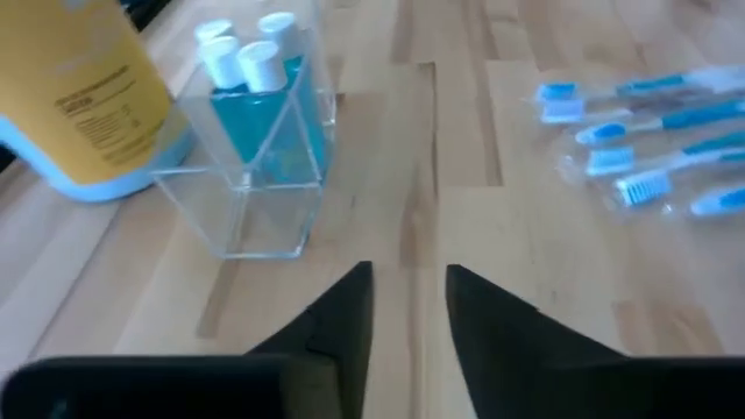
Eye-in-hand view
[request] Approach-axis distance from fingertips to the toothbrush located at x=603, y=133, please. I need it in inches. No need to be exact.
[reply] 6 inches
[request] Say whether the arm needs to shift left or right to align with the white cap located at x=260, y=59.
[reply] Left
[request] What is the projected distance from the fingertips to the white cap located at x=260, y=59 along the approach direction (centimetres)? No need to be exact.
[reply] 11 centimetres
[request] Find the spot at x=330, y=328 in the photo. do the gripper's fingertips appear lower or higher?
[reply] Higher
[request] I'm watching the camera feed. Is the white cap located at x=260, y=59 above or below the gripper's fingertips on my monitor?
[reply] Above
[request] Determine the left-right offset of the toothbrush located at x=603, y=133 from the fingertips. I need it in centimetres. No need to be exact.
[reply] 14 centimetres right
